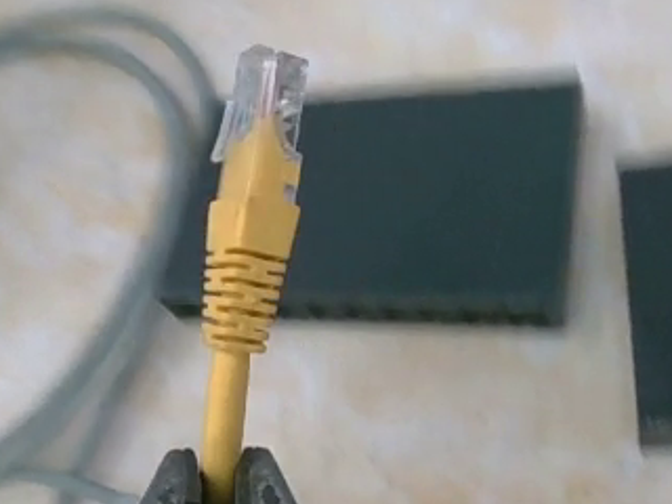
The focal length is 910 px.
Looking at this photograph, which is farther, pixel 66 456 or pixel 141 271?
pixel 141 271

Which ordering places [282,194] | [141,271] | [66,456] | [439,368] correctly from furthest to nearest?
[141,271]
[66,456]
[439,368]
[282,194]

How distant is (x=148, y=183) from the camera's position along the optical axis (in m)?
0.438

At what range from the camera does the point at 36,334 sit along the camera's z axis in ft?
1.341

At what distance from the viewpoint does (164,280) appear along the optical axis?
1.216 feet

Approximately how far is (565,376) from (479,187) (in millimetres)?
77

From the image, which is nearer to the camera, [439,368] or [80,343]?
[439,368]

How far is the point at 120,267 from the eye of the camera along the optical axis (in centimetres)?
41.5

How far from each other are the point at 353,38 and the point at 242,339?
34.2 centimetres

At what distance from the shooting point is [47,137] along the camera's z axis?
0.480 metres

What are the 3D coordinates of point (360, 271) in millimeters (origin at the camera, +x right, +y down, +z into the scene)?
(8, 8, 344)

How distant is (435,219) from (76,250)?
0.182 meters

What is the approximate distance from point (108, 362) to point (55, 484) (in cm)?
5.7

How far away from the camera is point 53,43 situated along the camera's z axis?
52.0 cm

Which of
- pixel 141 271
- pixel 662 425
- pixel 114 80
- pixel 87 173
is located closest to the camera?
pixel 662 425

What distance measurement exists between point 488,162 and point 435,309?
6.2cm

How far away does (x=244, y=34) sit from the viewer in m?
0.472

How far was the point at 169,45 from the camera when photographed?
487mm

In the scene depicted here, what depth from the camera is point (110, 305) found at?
405 mm

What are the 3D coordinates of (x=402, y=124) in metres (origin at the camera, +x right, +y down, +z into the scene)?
(0.025, -0.050, 0.375)

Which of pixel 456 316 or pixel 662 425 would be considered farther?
pixel 456 316

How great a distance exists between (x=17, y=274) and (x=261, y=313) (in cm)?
34.1

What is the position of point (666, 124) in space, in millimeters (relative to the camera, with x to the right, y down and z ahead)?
(126, -48, 368)
